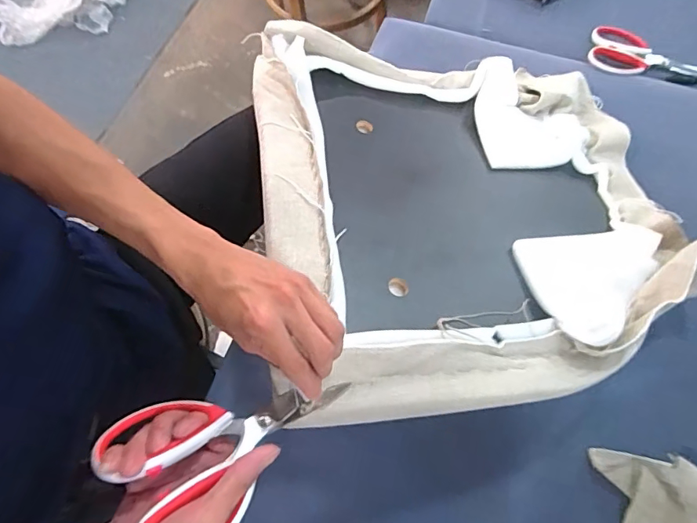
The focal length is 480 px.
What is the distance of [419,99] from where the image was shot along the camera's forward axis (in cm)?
62.8

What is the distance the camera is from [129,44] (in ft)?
5.970

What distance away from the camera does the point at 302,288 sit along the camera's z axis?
35.3 cm

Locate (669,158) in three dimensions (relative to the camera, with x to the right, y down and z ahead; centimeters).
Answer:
(47.8, -15.4, 70.0)

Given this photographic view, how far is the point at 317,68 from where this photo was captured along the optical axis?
1.949 ft

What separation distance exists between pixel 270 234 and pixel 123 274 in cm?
14.9

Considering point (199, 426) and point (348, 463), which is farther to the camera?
point (348, 463)

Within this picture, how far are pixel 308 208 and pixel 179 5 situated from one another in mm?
1798

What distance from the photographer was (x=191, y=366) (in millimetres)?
500

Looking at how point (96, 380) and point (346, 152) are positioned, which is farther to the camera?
point (346, 152)

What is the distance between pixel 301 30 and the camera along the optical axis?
22.92 inches

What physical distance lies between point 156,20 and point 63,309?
1820 mm

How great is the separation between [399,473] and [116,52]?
190.9cm

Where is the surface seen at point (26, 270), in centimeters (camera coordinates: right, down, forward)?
(-21.8, 0.6, 32.5)

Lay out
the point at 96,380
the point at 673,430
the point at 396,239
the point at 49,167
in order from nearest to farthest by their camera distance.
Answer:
the point at 49,167 < the point at 96,380 < the point at 396,239 < the point at 673,430

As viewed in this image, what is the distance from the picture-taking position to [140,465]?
328 millimetres

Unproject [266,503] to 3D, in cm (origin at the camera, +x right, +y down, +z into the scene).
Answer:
(-9.4, 27.8, 55.7)

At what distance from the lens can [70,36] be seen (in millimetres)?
1868

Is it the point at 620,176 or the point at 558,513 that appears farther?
the point at 620,176

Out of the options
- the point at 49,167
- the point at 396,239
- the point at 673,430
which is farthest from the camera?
the point at 673,430

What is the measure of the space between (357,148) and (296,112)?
8.1 cm

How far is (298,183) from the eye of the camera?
1.662ft

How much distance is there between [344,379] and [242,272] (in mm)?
127
